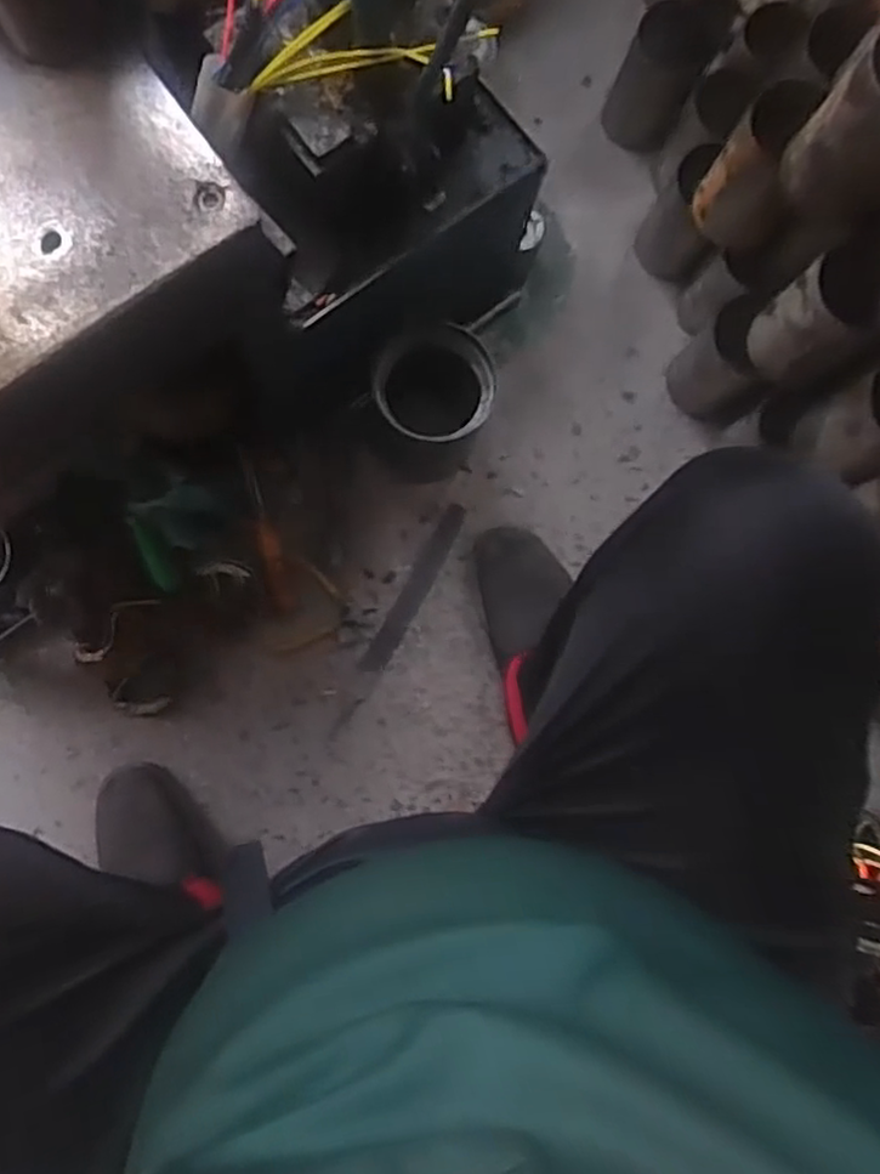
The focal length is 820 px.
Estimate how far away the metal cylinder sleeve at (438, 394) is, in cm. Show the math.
Endpoints: (430, 326), (430, 483)
Actual span ~ 16.6 cm
Apparent span = 483 - 326 = 157 px
Distance = focal length * actual span / apparent span = 820 * 16.6 / 157 = 86.7 cm
